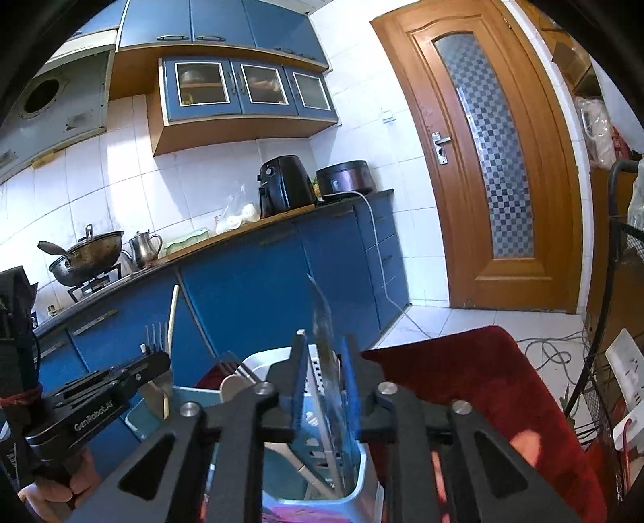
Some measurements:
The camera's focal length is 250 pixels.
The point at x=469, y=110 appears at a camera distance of 87 cm.
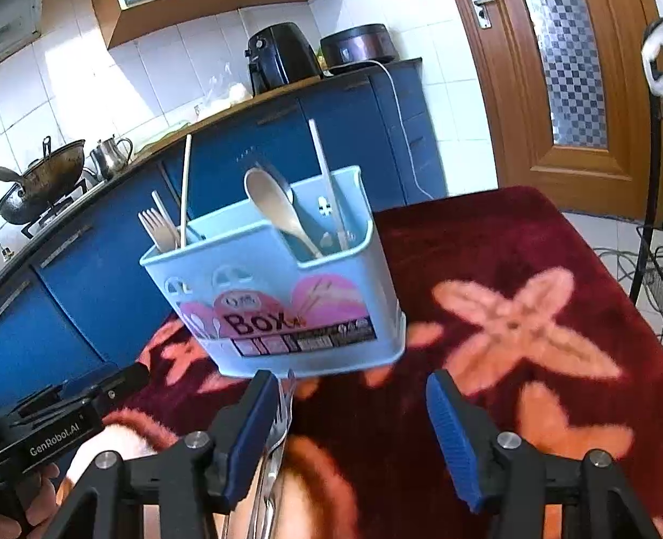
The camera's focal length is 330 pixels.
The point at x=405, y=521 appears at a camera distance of 14 cm.
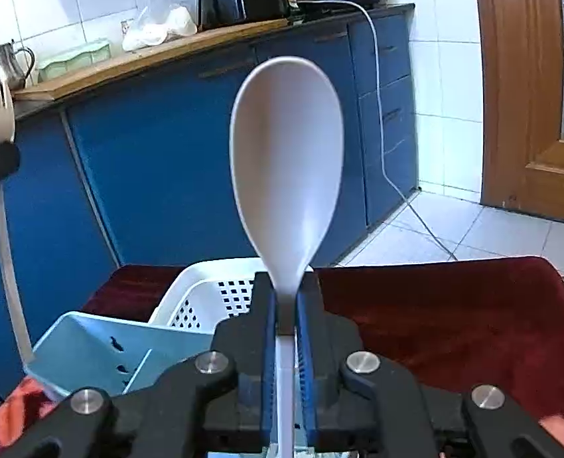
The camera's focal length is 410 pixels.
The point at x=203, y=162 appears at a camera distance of 86 cm.
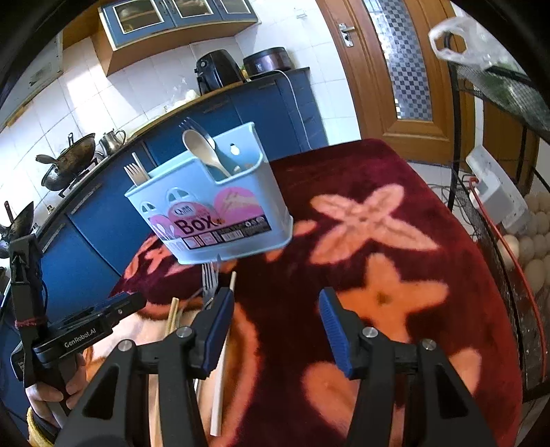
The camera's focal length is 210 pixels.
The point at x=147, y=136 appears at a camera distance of 60 cm.
